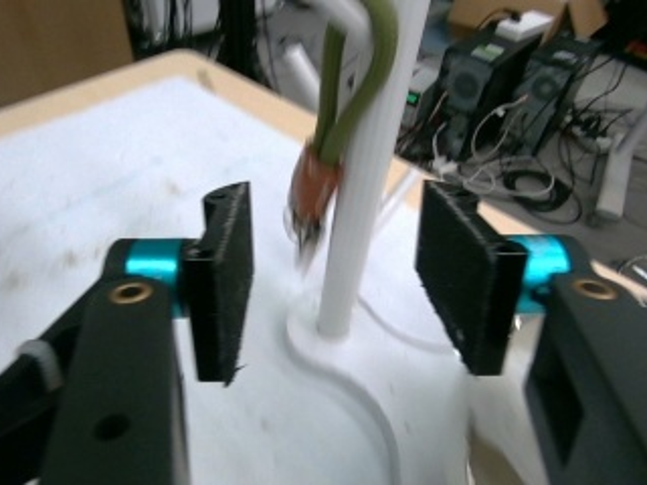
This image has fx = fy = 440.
Question: Tell me: point (120, 27) or point (207, 358), which is nearer the camera?
Answer: point (207, 358)

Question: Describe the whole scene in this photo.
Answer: A black gripper with shiny blue parts is open over a table with a white, slightly stained surface. Between its jaws are a white upright pole on a round base and an orange item with green stems or cords hanging beside it. In the background, dark boxy equipment and tangled cables sit on a grey floor.

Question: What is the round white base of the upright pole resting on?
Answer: The white-covered tabletop

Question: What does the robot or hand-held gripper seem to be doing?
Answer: It seems to be reaching with open jaws toward the white upright pole and the orange-and-green item hanging beside it.

Question: Camera-to-pole at (368, 182) range? Measure in millimeters. Number only.
Answer: 181

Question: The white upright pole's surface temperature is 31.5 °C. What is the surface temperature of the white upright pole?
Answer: 31.5 °C

